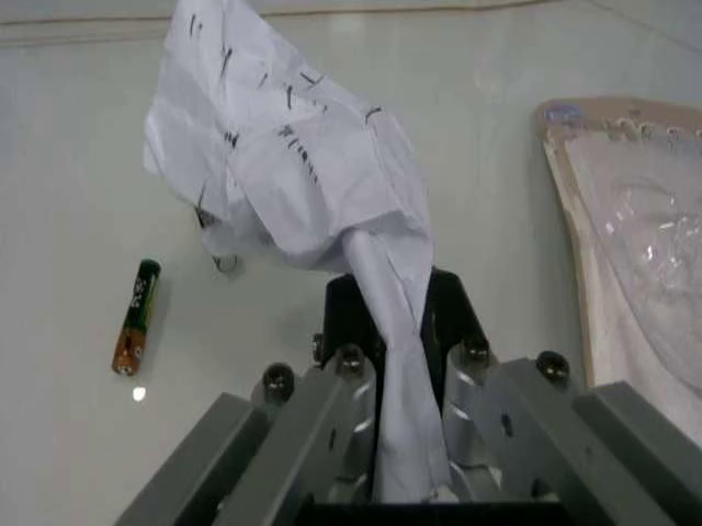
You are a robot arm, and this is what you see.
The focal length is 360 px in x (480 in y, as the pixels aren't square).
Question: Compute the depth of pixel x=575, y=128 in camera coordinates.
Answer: Close to 0.195 meters.

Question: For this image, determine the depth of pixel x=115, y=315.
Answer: The camera is 0.173 meters from pixel x=115, y=315.

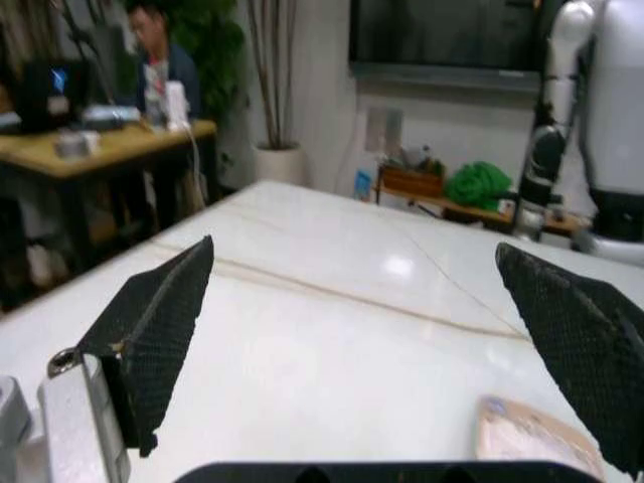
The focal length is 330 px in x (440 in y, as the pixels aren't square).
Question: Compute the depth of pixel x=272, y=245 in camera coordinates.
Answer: Close to 0.636 meters.

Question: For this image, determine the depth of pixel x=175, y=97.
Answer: The camera is 1.484 meters from pixel x=175, y=97.

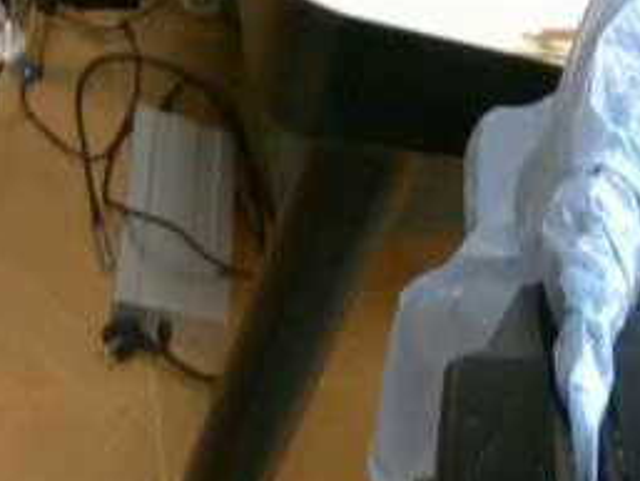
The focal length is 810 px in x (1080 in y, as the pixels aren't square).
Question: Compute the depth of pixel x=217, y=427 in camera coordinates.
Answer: Close to 0.415 meters.

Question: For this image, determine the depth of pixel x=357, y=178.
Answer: The camera is 0.330 meters from pixel x=357, y=178.

